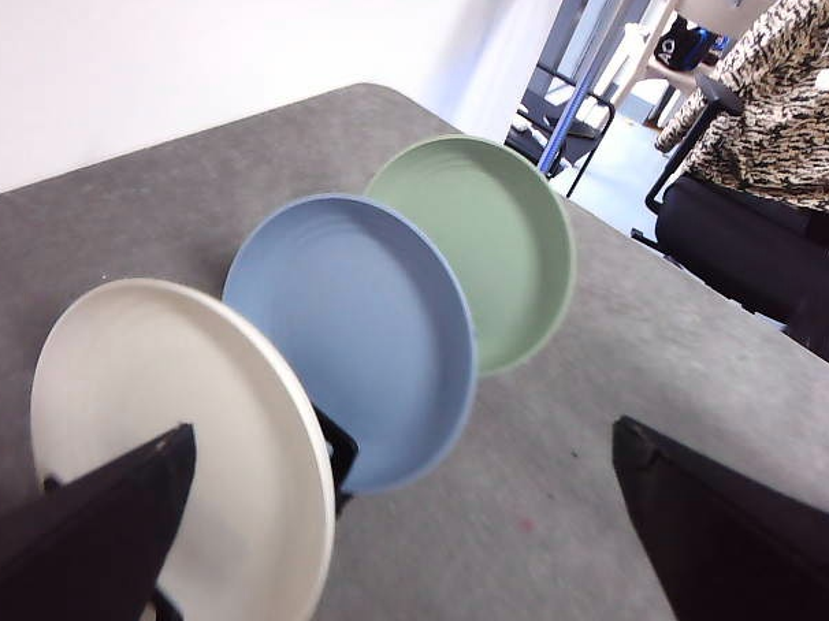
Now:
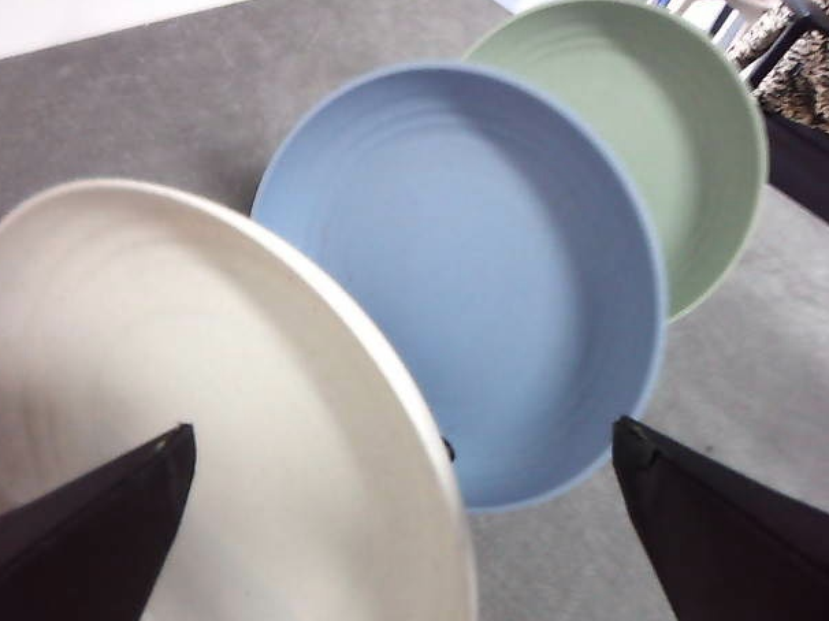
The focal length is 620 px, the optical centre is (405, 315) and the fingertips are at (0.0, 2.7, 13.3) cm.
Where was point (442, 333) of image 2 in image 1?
[351, 368]
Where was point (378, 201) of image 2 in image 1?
[309, 279]
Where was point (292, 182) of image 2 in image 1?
[251, 269]
